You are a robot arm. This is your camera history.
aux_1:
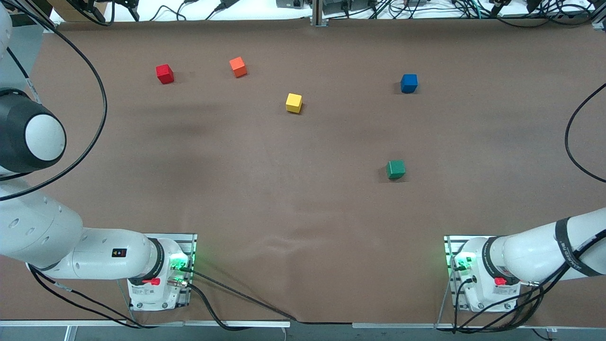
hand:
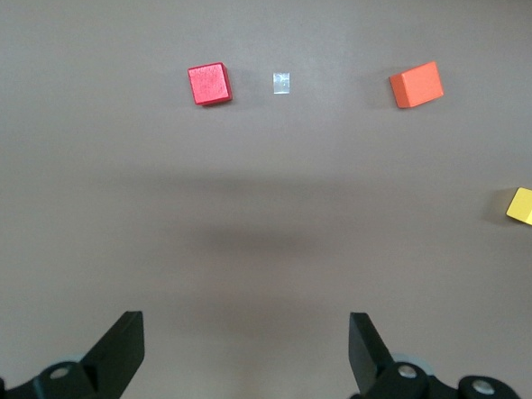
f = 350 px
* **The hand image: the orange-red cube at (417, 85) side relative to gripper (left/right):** Right.
